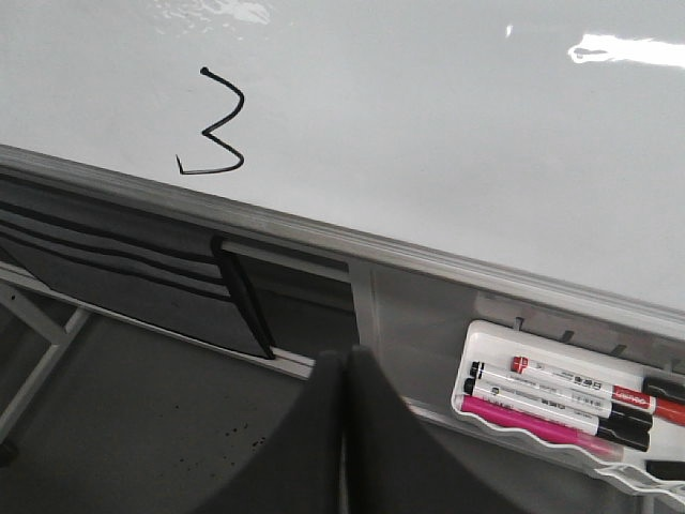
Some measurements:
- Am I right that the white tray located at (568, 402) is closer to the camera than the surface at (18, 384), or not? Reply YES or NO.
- YES.
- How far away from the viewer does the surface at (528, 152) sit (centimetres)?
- 30.5 centimetres.
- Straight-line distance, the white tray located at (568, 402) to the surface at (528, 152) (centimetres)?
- 23.2 centimetres.
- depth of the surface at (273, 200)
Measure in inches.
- 14.8 inches.
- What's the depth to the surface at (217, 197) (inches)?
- 15.3 inches.
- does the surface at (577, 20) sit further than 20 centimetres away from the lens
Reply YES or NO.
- YES.
